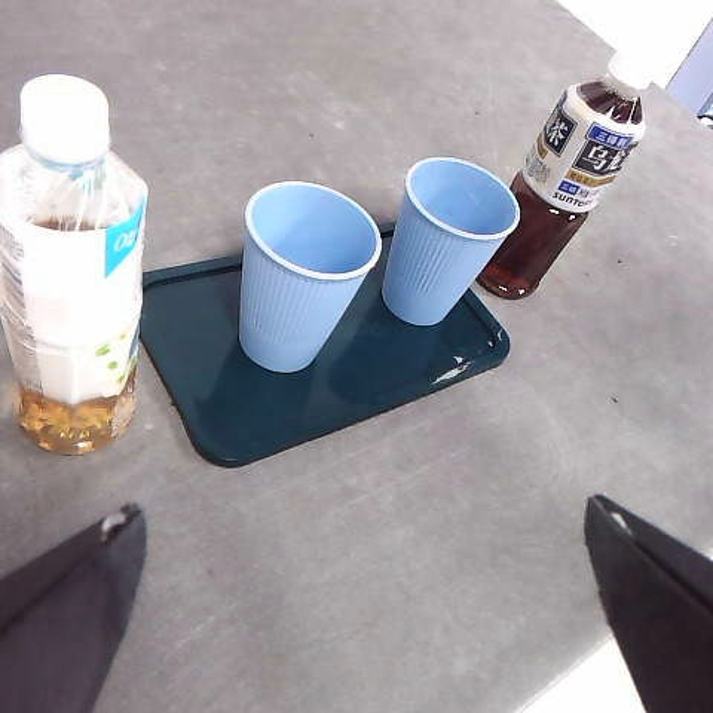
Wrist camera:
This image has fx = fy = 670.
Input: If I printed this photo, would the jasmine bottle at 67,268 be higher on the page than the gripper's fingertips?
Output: Yes.
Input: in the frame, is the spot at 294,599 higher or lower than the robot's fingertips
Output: The spot at 294,599 is lower in the frame.
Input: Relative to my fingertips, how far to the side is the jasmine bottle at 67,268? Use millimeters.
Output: Roughly 123 millimeters to the left for the jasmine bottle at 67,268.
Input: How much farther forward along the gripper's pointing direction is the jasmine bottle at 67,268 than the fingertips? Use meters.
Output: Roughly 0.166 meters ahead of the tips.
